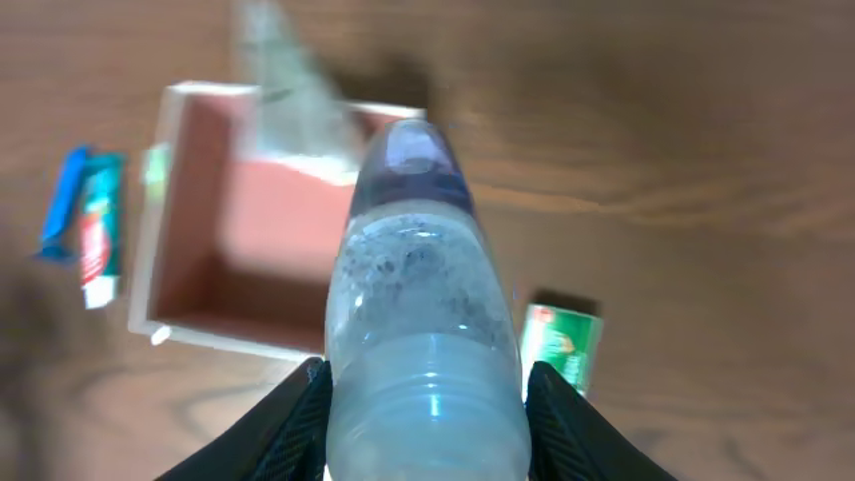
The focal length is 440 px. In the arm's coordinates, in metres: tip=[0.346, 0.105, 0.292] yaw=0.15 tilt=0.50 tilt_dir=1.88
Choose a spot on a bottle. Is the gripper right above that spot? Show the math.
Bottle: pixel (429, 422)
Spot straight below the gripper: (422, 397)
Gap right in the image ≈ 0.003 m
Gap up in the image ≈ 0.004 m
Image right, in the arm's axes = (cos(yaw), sin(yaw)) = (cos(0.15), sin(0.15)) = (0.989, 0.149)
Image up, in the arm's axes = (-sin(yaw), cos(yaw)) = (-0.149, 0.989)
Move = gap right · image right + gap up · image up = 0.003 · (0.989, 0.149) + 0.004 · (-0.149, 0.989) = (0.002, 0.004) m
New position = tip + move = (0.346, 0.105) + (0.002, 0.004) = (0.348, 0.109) m
Length of the move = √(0.002² + 0.004²) = 0.004 m
Lined up (within 0.02 m)? 0.004 < 0.02, so yes
